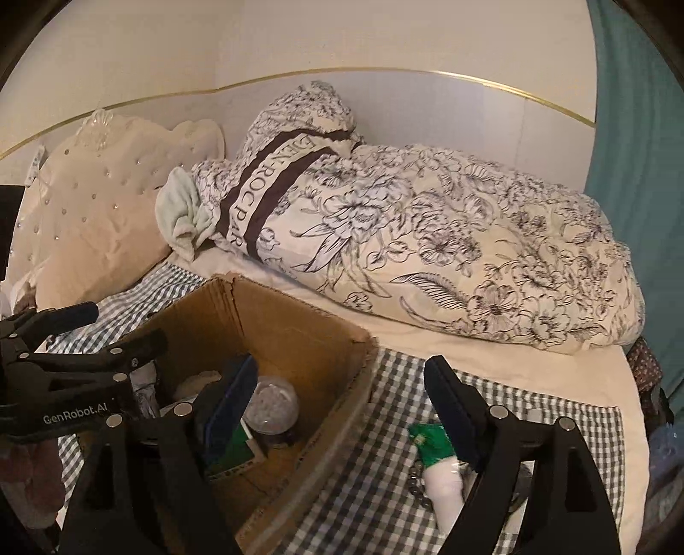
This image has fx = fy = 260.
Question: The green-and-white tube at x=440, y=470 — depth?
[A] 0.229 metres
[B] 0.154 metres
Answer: A

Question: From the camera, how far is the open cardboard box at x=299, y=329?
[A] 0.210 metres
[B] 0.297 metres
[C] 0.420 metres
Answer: B

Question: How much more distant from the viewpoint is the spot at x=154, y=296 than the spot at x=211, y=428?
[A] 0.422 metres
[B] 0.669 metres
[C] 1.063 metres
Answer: A

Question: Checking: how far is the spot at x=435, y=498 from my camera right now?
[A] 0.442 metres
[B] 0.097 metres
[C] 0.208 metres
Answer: C

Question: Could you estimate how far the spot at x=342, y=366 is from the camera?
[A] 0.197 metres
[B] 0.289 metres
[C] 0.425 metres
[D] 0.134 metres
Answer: B

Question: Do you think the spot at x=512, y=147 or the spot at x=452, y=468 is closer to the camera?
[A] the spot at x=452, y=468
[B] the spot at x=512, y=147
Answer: A

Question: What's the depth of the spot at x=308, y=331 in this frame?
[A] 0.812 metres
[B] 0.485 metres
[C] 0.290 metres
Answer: C

